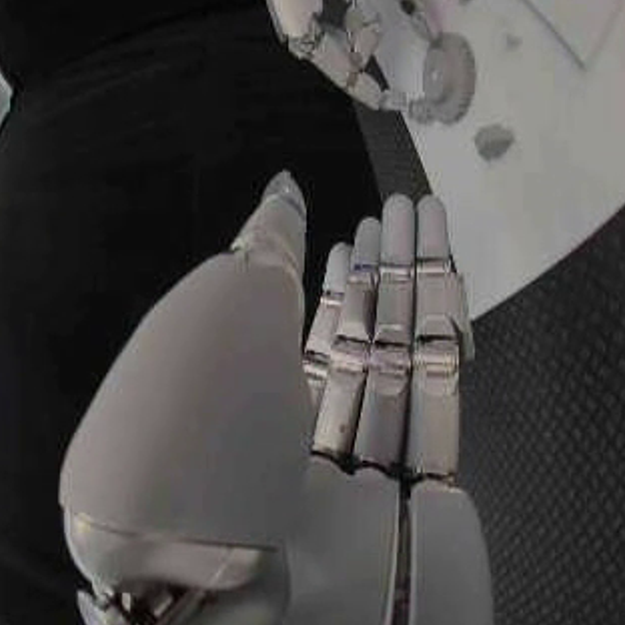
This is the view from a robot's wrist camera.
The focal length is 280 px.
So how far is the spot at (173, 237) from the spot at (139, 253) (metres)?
Roughly 0.105 m.
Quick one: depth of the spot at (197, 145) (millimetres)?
Roughly 766 mm.
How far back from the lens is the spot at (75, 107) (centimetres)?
Roughly 80.3 cm.
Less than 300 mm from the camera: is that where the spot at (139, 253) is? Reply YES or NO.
NO.
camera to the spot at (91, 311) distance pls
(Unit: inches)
Roughly 23.0 in.
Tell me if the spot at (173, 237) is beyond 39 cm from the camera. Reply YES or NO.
YES.
